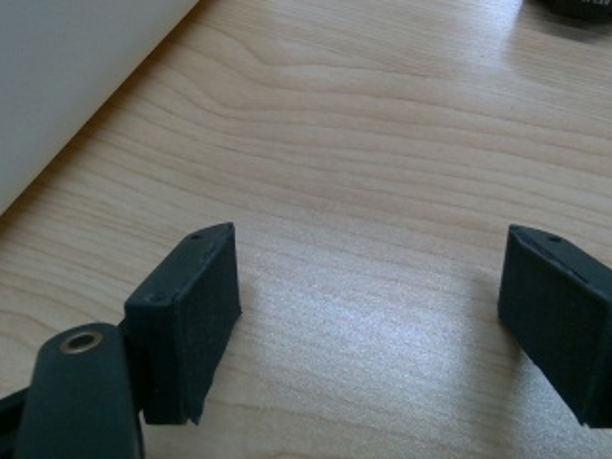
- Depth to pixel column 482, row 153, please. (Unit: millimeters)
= 127
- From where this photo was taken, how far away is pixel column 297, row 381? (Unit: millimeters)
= 97
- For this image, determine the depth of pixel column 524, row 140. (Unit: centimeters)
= 12.9
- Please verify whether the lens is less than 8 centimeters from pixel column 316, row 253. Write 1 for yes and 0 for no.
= 0
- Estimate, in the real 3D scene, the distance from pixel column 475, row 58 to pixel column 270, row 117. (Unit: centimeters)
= 8.0
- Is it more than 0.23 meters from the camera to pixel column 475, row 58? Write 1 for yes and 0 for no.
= 0
